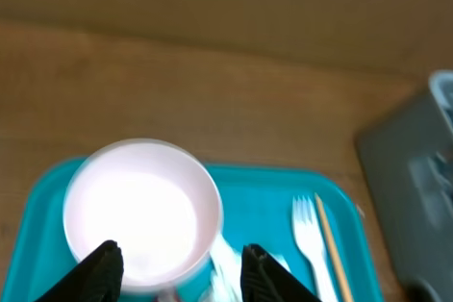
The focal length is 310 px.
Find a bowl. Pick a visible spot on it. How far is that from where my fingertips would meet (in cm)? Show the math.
Where the fingertips would meet: at (179, 256), depth ≈ 9.5 cm
Bowl: at (141, 199), depth ≈ 26.5 cm
Forward = object depth − fingertip depth = 26.5 − 9.5 = 17.0 cm
Right of the fingertips ≈ -3.4 cm
Down from the fingertips ≈ 1.1 cm
Distance = √(forward² + right² + down²) = √(17.0² + (-3.4)² + 1.1²) = 17.4 cm
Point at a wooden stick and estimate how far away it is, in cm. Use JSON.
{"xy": [342, 281], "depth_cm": 26.9}
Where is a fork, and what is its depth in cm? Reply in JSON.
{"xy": [307, 228], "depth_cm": 29.3}
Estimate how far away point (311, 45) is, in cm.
39.1
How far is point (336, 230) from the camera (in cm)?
29.9
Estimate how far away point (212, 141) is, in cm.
34.0
